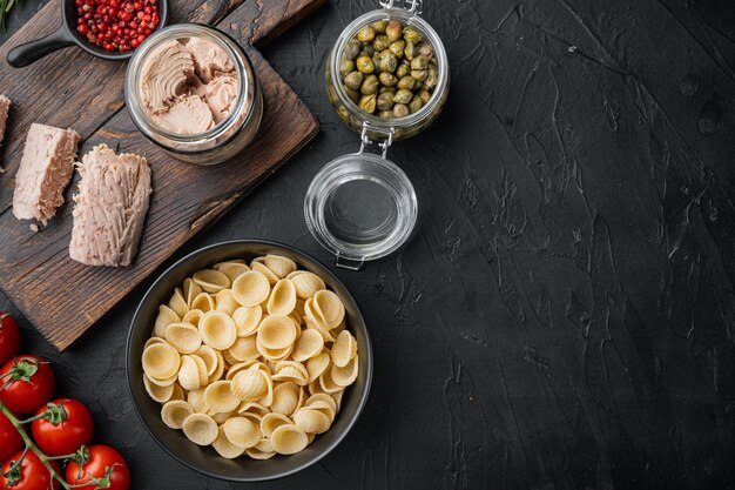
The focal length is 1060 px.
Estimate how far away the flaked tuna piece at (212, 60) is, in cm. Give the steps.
Opposite edges: (191, 37), (210, 81)
Actual size ≈ 3.4 cm
Size in the image = √((210 - 191)² + (81 - 37)²) = 48 px
Distance = focal length × actual size / size in the image = 1060 × 3.4 / 48 = 75.1 cm
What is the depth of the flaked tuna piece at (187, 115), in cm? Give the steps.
Opposite edges: (159, 127), (207, 103)
Actual size ≈ 3.8 cm
Size in the image = √((207 - 159)² + (127 - 103)²) = 54 px
Distance = focal length × actual size / size in the image = 1060 × 3.8 / 54 = 74.6 cm
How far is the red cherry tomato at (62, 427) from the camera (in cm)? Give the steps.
Opposite edges: (30, 427), (94, 427)
Actual size ≈ 4.7 cm
Size in the image = 94 - 30 = 64 px
Distance = focal length × actual size / size in the image = 1060 × 4.7 / 64 = 77.8 cm
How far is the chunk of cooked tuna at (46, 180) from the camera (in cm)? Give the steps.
Opposite edges: (56, 127), (29, 220)
Actual size ≈ 7.2 cm
Size in the image = √((56 - 29)² + (220 - 127)²) = 97 px
Distance = focal length × actual size / size in the image = 1060 × 7.2 / 97 = 78.7 cm
